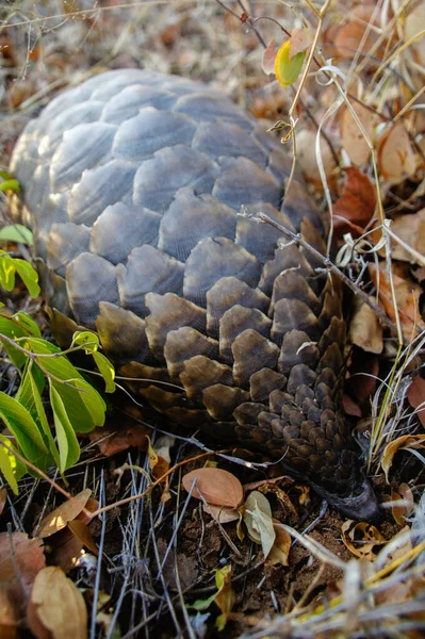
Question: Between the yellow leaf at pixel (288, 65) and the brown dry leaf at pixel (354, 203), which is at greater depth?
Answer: the brown dry leaf

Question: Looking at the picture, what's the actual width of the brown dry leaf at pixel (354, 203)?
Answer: about 3.7 cm

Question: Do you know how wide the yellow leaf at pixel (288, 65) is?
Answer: about 2.2 cm

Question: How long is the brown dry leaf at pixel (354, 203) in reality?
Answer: about 6.7 cm

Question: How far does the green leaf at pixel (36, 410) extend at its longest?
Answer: about 7.8 cm

